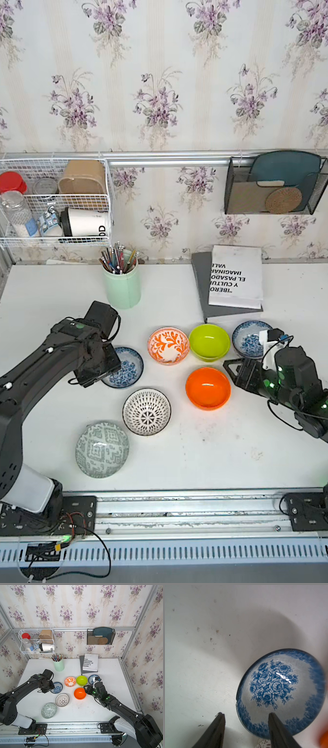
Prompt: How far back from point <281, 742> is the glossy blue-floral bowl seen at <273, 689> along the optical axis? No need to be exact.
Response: Approx. 10 centimeters

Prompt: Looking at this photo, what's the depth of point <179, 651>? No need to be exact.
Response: Approx. 14 centimeters

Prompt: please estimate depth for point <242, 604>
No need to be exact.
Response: Approx. 13 centimeters

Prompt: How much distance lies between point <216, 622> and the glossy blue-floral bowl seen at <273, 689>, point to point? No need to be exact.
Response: Approx. 14 centimeters

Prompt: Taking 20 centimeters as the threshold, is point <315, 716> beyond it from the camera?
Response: No

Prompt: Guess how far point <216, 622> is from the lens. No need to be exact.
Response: Approx. 13 centimeters

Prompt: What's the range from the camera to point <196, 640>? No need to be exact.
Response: Approx. 14 centimeters

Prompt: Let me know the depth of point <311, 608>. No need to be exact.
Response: Approx. 14 centimeters

